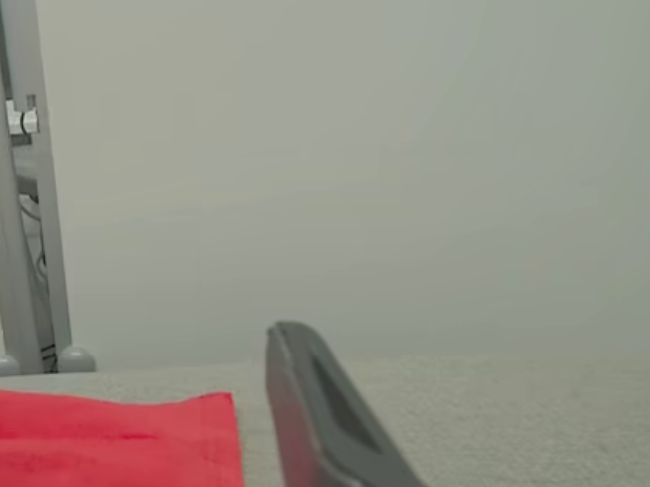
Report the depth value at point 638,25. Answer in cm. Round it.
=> 70 cm
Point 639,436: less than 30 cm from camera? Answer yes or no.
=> No
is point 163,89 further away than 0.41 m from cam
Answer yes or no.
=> Yes
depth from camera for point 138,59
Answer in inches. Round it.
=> 25 in
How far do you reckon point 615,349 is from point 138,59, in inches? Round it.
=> 20 in
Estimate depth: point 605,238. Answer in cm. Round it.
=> 77 cm
